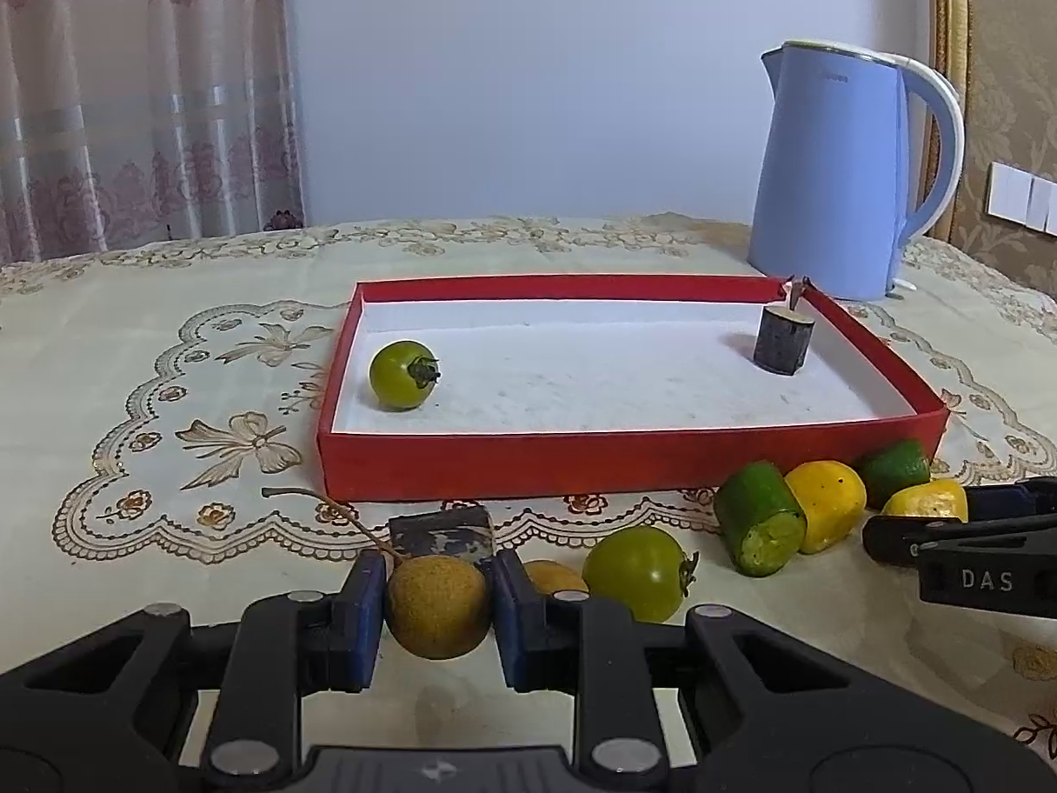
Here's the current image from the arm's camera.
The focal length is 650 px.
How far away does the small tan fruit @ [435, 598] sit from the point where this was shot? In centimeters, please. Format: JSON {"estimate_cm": 12.6}
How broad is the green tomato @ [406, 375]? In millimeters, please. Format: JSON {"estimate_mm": 35}
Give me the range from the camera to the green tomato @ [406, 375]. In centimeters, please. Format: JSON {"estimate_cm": 31.7}
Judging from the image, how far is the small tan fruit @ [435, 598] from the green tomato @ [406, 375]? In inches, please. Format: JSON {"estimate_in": 7.9}
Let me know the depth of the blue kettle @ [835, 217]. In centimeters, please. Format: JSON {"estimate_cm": 47.7}
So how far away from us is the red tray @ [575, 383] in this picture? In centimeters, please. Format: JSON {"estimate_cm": 35.5}
